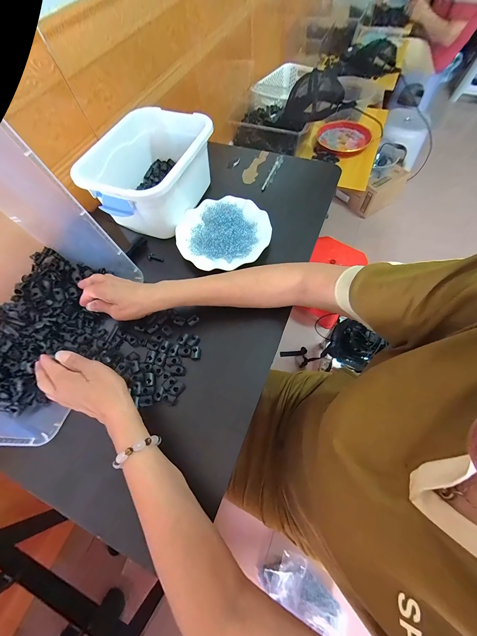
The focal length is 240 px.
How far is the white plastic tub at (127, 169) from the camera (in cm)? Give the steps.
Edges: (205, 114), (109, 215)
True span ~ 28.5 cm
Apparent span = sqrt((205 - 109)**2 + (215 - 114)**2) = 139 px
Distance = focal length * true span / apparent span = 240 * 28.5 / 139 = 49.2 cm
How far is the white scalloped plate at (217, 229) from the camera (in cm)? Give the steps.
Edges: (175, 232), (272, 232)
True span ~ 19.4 cm
Apparent span = 272 - 175 = 97 px
Distance = focal length * true span / apparent span = 240 * 19.4 / 97 = 48.0 cm
